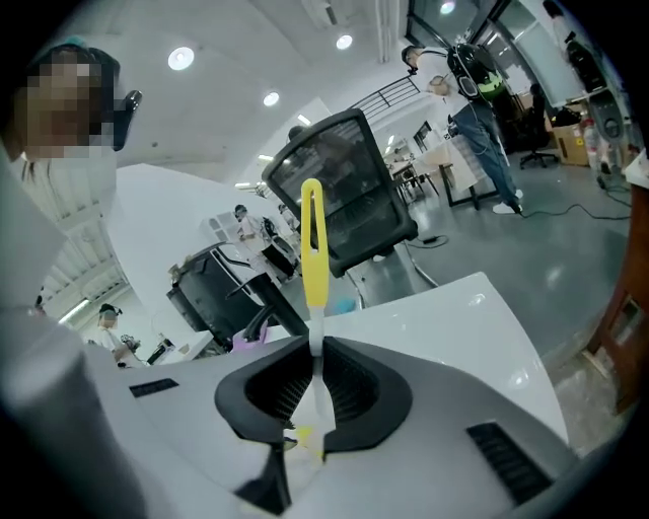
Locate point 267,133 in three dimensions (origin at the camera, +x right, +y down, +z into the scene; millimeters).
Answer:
(-2109, -4777, 4550)

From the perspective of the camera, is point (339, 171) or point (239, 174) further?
point (239, 174)

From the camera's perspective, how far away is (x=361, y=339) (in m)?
0.243

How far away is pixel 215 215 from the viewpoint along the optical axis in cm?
263.7

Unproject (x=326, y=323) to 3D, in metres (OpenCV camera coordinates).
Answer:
(0.005, 0.139, 0.328)

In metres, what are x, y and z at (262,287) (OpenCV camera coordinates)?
(-0.111, 0.047, 0.264)

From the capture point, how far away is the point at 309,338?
9.9 centimetres

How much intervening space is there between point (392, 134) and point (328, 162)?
5972 mm

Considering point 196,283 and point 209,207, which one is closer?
point 196,283

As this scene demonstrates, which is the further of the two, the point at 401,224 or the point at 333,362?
the point at 401,224

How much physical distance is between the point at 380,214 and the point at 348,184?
0.648ft

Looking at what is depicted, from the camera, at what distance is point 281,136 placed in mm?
4810

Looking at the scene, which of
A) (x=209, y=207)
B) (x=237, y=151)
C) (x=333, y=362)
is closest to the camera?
(x=333, y=362)

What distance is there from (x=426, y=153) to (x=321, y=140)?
157.4cm

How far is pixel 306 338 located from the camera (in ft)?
0.327

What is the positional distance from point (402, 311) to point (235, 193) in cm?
433.1

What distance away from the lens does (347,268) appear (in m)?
0.749

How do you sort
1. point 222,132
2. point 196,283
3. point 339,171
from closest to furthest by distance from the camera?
point 339,171 < point 196,283 < point 222,132

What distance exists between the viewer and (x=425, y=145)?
395.8 centimetres

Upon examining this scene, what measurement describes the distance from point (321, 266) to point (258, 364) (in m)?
0.069

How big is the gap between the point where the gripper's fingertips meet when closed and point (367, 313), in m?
0.200

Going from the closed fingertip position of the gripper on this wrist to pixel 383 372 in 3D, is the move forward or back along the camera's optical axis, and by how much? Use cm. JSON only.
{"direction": "back", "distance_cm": 4.7}

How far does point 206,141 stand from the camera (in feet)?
11.804

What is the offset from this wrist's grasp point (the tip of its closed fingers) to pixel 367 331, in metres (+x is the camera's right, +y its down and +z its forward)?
(0.082, 0.069, 0.141)

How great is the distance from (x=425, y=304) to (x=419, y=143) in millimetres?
6692

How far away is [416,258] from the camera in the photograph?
1167 millimetres

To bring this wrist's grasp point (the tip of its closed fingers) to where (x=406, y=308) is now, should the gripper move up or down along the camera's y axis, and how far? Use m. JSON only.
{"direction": "down", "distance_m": 0.026}
